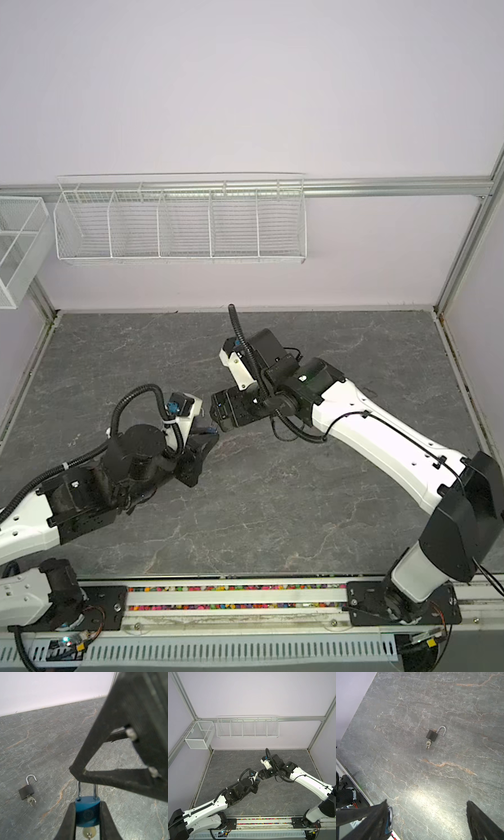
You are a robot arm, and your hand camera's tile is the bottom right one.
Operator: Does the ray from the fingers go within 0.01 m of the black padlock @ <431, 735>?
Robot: No
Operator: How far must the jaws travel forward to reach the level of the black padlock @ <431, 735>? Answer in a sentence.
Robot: The along-axis distance from the fingertips to the black padlock @ <431, 735> works out to 9.6 in.
